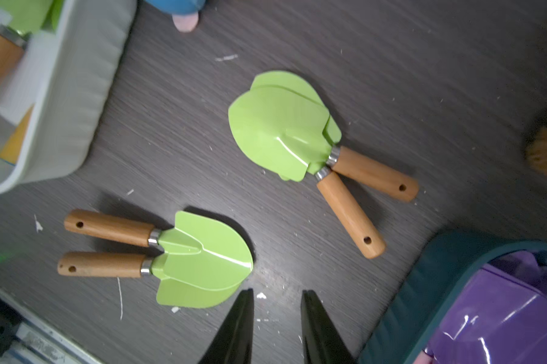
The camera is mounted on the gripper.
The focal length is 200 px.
<question>Which way should the white tray seen at column 61, row 77 be pushed to move it toward the nearest side edge of the photo, right or left?</question>
<answer>Left</answer>
<question>Gripper's leading side when heading for the shovel seen at column 203, row 266, camera view: right or left?</question>
<answer>Left</answer>
